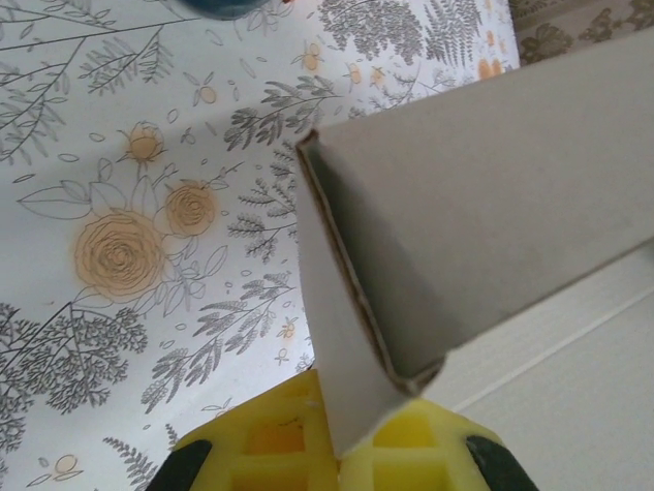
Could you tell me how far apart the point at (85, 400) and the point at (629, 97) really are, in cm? approximately 21.3 cm
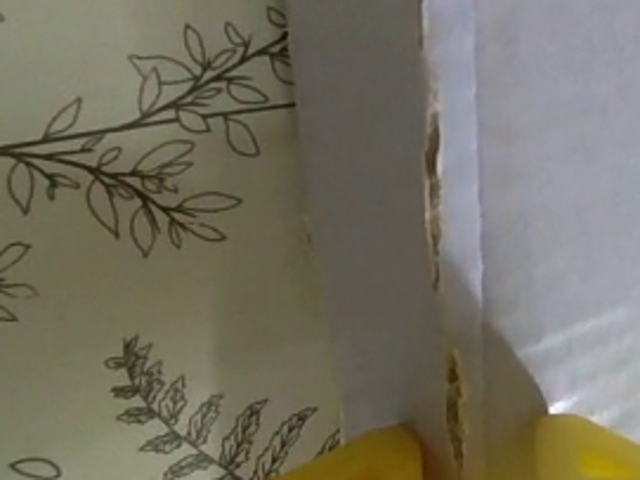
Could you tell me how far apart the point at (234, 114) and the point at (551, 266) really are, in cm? approximately 3.7 cm
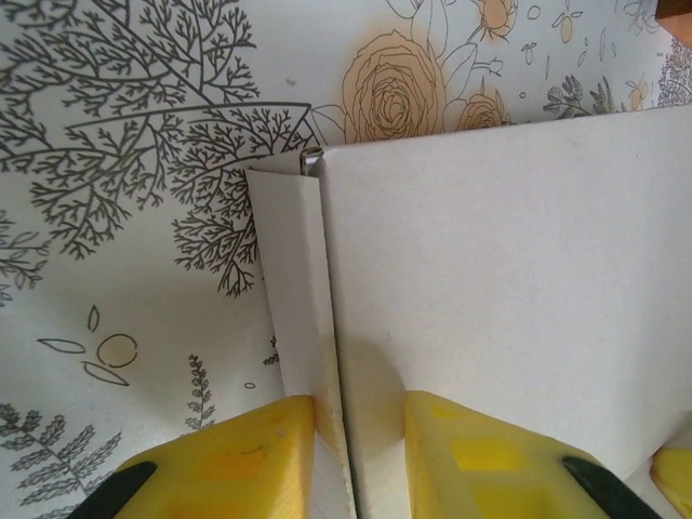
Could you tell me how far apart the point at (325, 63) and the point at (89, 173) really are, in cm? approximately 5.7 cm
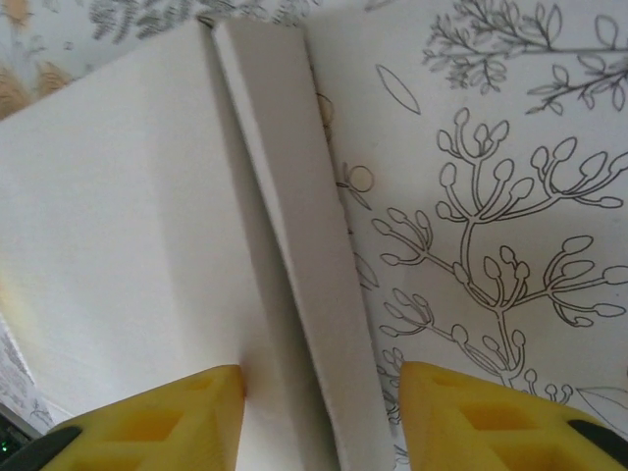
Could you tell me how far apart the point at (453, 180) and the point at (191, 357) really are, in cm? approximately 8.3 cm
